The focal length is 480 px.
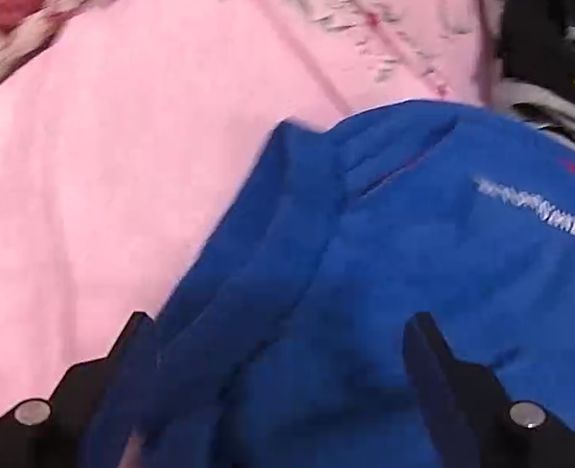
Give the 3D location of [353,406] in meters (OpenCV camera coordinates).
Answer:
(0.032, 0.084, 0.224)

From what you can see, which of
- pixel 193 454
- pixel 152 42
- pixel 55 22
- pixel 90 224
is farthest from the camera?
pixel 152 42

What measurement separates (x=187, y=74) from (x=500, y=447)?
0.322 metres

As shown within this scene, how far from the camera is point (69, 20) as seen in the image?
31.9 centimetres

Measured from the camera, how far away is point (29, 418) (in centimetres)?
7.1

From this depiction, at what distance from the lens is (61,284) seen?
0.234 metres

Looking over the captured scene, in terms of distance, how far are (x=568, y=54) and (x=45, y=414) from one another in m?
0.396

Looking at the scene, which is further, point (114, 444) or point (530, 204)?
point (530, 204)

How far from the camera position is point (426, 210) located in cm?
28.1

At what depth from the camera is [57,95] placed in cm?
29.4

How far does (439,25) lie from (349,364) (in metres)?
0.347

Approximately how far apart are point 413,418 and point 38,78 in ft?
1.044

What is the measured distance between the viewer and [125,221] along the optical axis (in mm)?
265

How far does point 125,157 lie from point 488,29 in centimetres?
37.9

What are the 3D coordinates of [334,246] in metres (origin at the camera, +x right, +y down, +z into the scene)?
(0.026, 0.007, 0.267)

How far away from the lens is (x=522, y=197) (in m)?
0.308

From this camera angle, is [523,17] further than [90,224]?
Yes

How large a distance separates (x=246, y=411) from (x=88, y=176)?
0.545 ft

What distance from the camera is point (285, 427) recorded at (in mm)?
212

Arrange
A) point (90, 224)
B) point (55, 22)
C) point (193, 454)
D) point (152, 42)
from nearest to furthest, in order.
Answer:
point (193, 454) < point (90, 224) < point (55, 22) < point (152, 42)

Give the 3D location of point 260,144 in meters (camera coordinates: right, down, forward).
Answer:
(-0.018, -0.059, 0.316)

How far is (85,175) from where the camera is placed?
0.900ft

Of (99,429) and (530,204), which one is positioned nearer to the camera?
(99,429)
